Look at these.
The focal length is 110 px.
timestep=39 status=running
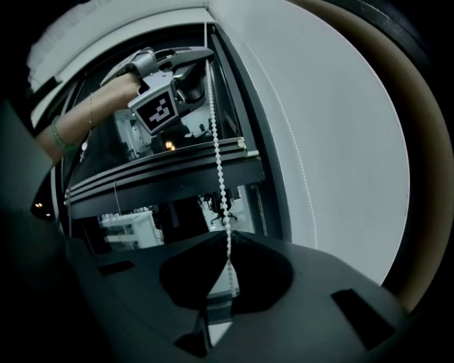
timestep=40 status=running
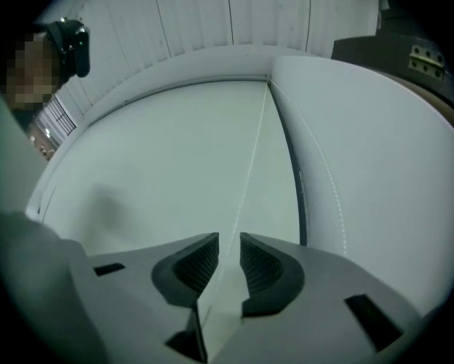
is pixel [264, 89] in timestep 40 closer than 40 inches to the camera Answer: Yes
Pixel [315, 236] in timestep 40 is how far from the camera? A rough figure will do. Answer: The camera is 6 inches from pixel [315, 236] in timestep 40.
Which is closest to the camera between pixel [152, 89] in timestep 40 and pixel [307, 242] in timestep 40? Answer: Should be pixel [307, 242] in timestep 40.
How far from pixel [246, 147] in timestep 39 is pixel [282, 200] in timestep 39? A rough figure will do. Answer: About 7 inches, straight-line.
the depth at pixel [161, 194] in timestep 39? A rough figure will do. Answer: 10 inches.
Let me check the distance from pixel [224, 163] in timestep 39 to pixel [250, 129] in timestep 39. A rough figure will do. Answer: Around 5 inches.
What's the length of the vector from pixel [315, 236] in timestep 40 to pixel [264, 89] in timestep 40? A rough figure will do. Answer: ~32 inches
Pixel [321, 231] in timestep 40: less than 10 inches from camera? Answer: Yes
